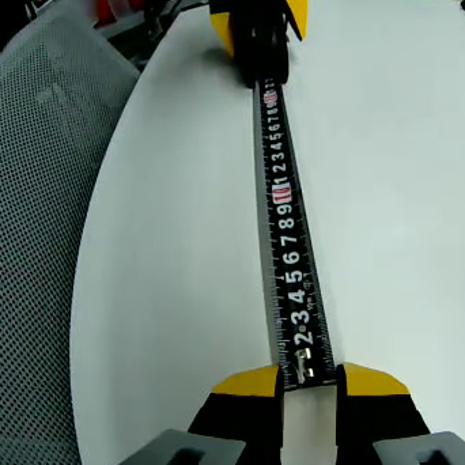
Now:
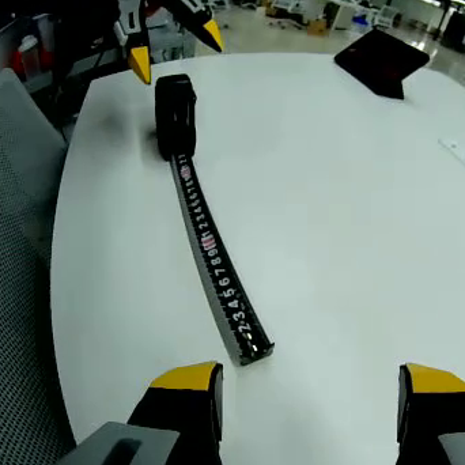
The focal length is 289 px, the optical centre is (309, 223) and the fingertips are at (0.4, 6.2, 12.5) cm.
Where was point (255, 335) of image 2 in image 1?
[315, 354]
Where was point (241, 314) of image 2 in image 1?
[304, 315]
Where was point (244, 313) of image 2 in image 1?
[308, 314]
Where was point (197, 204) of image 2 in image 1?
[278, 139]
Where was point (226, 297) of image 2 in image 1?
[288, 282]
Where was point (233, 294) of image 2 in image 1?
[299, 280]
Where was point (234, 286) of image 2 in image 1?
[304, 268]
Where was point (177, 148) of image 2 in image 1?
[264, 73]
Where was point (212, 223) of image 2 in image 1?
[293, 169]
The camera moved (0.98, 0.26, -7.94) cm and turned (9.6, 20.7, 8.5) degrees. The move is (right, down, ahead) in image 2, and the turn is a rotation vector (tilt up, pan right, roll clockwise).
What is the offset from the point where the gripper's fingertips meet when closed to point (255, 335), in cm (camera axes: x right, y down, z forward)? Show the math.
In image 1: (315, 354)
Lens distortion: significant, but it mostly cancels in the depth
Without the rotation = (315, 354) rotated by (-9.6, -20.7, -8.5) degrees = (229, 432)
Shift in y = 432 - 335 = 97 px
Pixels from centre = 432 - 223 = 209 px
Depth = (focal length * move down - pixels from centre * move ahead) / shift = (289 * 0.26 - 209 * (-7.94)) / 97 = (75.14 - (-1659.46)) / 97 = 1734.6 / 97 = 17.9 cm
Right of the camera: about -3.6 cm
Down from the camera: about 7.4 cm
From the fingertips = (right, down, depth) - fingertips = (-3.6, 7.4, 17.9) - (0.4, 6.2, 12.5) = (-4.0, 1.2, 5.4) cm
If I closed now, would that point be between the fingertips? no
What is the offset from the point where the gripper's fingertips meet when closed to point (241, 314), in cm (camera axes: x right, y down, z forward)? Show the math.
In image 1: (304, 315)
Lens distortion: small
Without the rotation = (304, 315) rotated by (-9.6, -20.7, -8.5) degrees = (210, 389)
Shift in y = 389 - 314 = 75 px
Pixels from centre = 389 - 223 = 166 px
Depth = (focal length * move down - pixels from centre * move ahead) / shift = (289 * 0.26 - 166 * (-7.94)) / 75 = (75.14 - (-1318.04)) / 75 = 1393.18 / 75 = 18.6 cm
Right of the camera: about -4.6 cm
Down from the camera: about 6.2 cm
From the fingertips = (right, down, depth) - fingertips = (-4.6, 6.2, 18.6) - (0.4, 6.2, 12.5) = (-5.0, 0.0, 6.1) cm
If I closed now, would that point be between the fingertips? no
